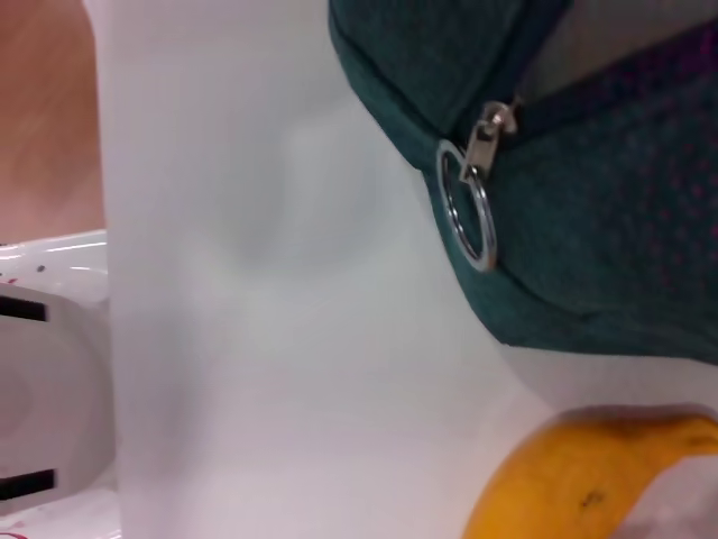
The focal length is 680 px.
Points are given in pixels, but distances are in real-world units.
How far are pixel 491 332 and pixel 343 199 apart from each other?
7.4cm

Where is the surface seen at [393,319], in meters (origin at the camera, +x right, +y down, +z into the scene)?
(0.010, 0.017, 0.246)

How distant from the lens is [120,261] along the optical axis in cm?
26.2

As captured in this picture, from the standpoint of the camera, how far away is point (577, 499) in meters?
0.207

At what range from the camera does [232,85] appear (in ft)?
0.870

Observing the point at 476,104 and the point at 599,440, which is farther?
the point at 599,440

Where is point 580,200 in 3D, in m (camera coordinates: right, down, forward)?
(0.036, -0.012, 0.116)

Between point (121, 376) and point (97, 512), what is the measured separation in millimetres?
474

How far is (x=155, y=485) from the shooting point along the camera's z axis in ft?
0.819

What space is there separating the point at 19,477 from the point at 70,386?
0.105 m

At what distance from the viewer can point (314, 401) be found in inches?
9.68

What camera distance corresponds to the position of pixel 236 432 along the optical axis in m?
0.248

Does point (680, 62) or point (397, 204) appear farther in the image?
point (397, 204)

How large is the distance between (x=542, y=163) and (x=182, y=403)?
0.587 feet

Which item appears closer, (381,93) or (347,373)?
(381,93)

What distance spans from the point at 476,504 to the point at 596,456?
0.146 ft

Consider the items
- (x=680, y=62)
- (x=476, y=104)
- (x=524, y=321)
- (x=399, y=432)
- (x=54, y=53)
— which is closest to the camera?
(x=680, y=62)

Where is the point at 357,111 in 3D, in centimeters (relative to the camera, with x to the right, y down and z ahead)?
(-0.4, -6.1, 25.8)

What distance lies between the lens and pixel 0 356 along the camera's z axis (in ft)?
1.871

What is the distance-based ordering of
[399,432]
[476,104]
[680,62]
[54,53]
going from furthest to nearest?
[54,53]
[399,432]
[476,104]
[680,62]

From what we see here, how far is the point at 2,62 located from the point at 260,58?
1239 millimetres

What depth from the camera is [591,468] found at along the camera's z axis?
21.0 centimetres

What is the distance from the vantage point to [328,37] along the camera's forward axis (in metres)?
0.263
